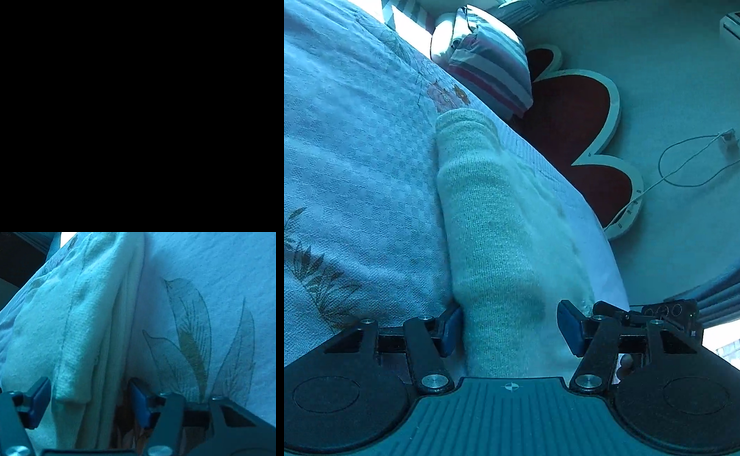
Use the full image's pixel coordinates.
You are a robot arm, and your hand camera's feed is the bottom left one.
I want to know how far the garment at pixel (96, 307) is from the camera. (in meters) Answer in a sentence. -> That's 0.160m.
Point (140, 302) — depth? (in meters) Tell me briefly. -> Around 0.179m.
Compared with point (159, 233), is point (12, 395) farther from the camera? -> No.
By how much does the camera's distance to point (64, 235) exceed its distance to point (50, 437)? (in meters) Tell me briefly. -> 1.315m more distance.
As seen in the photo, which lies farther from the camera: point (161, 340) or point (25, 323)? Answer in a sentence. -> That's point (25, 323).
